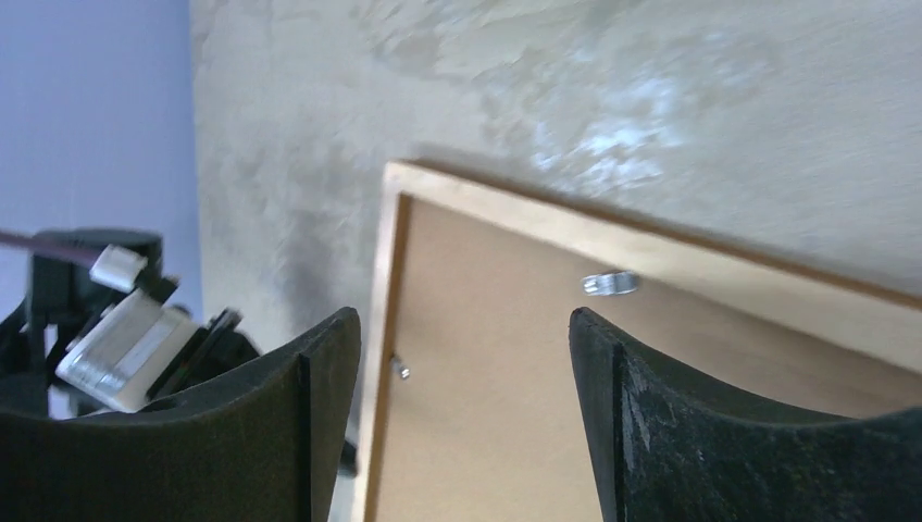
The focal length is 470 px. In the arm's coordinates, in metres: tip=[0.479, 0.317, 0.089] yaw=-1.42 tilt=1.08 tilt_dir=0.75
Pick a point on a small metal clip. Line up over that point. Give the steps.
Small metal clip: pixel (615, 283)
Going straight down, the gripper lands at: (584, 295)
Offset right in the image ≈ 0.015 m
Offset up in the image ≈ 0.006 m
Image right, in the arm's axes = (cos(yaw), sin(yaw)) = (cos(-1.42), sin(-1.42)) = (0.150, -0.989)
Image up, in the arm's axes = (-sin(yaw), cos(yaw)) = (0.989, 0.150)
Move = offset right × image right + offset up × image up = 0.015 × (0.150, -0.989) + 0.006 × (0.989, 0.150) = (0.008, -0.014) m
Goal = tip + move = (0.479, 0.317) + (0.008, -0.014) = (0.487, 0.303) m
Distance to move = √(0.008² + (-0.014)²) = 0.016 m
Lined up before the move (within 0.02 m)? 0.016 < 0.02, so yes
